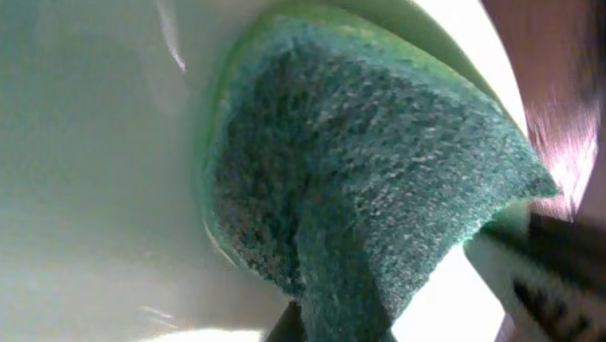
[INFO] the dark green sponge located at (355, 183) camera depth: 76 mm
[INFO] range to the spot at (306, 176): 77 mm
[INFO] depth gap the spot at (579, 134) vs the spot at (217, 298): 54 mm
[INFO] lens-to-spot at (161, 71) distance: 69 mm
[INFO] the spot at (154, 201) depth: 79 mm
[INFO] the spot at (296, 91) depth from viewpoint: 74 mm
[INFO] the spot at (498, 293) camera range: 113 mm
